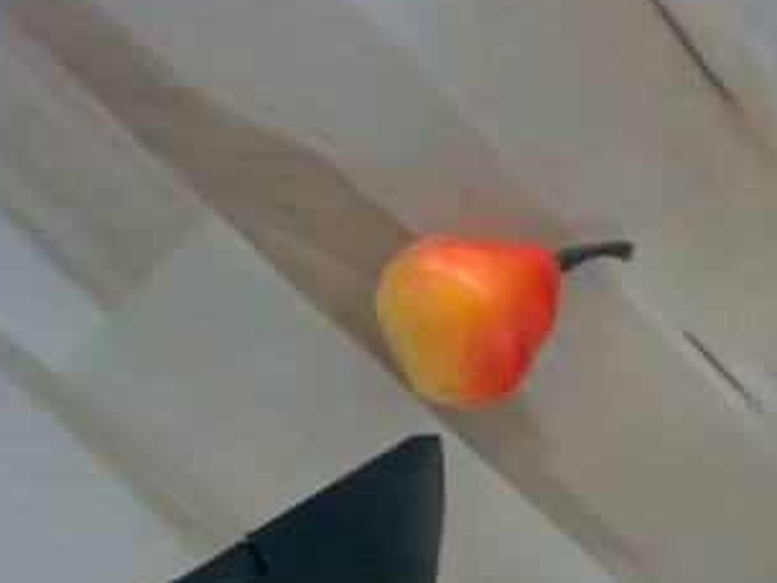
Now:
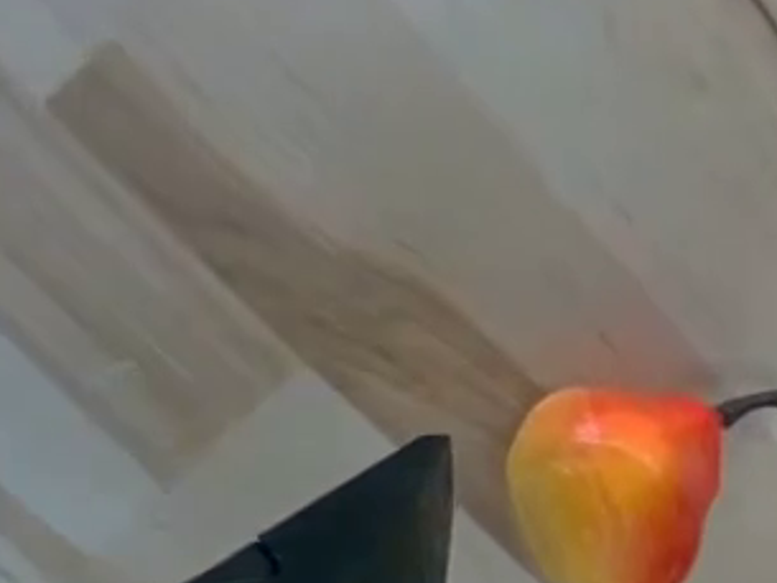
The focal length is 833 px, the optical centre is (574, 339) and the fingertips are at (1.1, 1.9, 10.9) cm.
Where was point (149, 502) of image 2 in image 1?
[99, 327]
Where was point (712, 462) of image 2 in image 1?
[549, 297]
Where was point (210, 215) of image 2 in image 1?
[133, 91]
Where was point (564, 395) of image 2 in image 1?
[427, 242]
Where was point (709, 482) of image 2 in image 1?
[546, 313]
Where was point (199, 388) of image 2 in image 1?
[133, 233]
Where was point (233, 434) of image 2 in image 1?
[163, 271]
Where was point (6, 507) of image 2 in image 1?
out of view
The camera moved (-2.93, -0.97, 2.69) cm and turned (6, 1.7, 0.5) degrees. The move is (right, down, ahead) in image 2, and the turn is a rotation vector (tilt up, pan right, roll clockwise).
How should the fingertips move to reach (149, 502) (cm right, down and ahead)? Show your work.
Same point in image 1: (99, 327)
Lens distortion: small
With the camera's turn undone = (99, 327) rotated by (-6, -1.7, -0.5) degrees = (64, 419)
Parallax in x = 64 − 149 = -85 px
Pixels from centre = 64 − 574 = -510 px
Depth = (focal length × move right − pixels from centre × move ahead) ÷ parallax = (833 × (-2.93) − (-510) × 2.69) ÷ (-85) = (-2440.69 − (-1371.9)) ÷ (-85) = -1068.79 ÷ (-85) = 12.6 cm
Right of the camera = (x − centre x) × depth ÷ focal length = (149 − 574) × 12.6 ÷ 833 = -6.4 cm
Down from the camera = (y − centre y) × depth ÷ focal length = (502 − 339) × 12.6 ÷ 833 = 2.5 cm
From the fingertips = (right, down, depth) − fingertips = (-6.4, 2.5, 12.6) − (1.1, 1.9, 10.9) = (-7.5, 0.6, 1.7) cm
If I closed now, would that point be between the fingertips? no
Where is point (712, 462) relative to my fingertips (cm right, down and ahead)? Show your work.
Same point in image 1: (549, 297)
Lens distortion: small
With the camera's turn undone = (549, 297) rotated by (-6, -1.7, -0.5) degrees = (524, 385)
Parallax in x = 524 − 712 = -188 px
Pixels from centre = 524 − 574 = -50 px
Depth = (focal length × move right − pixels from centre × move ahead) ÷ parallax = (833 × (-2.93) − (-50) × 2.69) ÷ (-188) = (-2440.69 − (-134.5)) ÷ (-188) = -2306.19 ÷ (-188) = 12.3 cm
Right of the camera = (x − centre x) × depth ÷ focal length = (712 − 574) × 12.3 ÷ 833 = 2.0 cm
Down from the camera = (y − centre y) × depth ÷ focal length = (462 − 339) × 12.3 ÷ 833 = 1.8 cm
From the fingertips = (right, down, depth) − fingertips = (2.0, 1.8, 12.3) − (1.1, 1.9, 10.9) = (0.9, -0.1, 1.4) cm
If I closed now, would that point be between the fingertips? maybe
